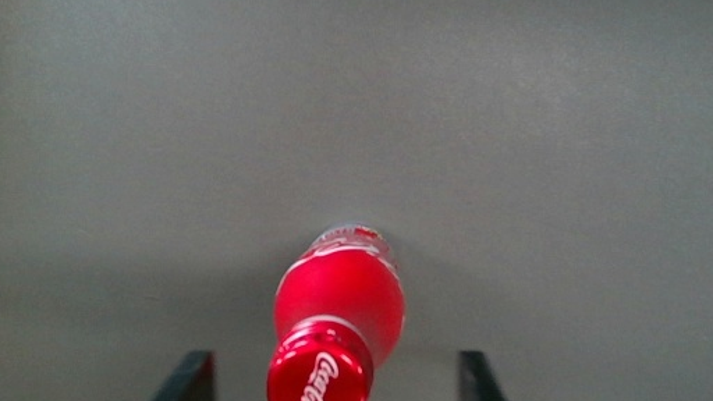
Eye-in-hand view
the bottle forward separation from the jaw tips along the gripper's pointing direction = 11 mm
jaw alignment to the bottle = 2 mm to the right / 14 mm up
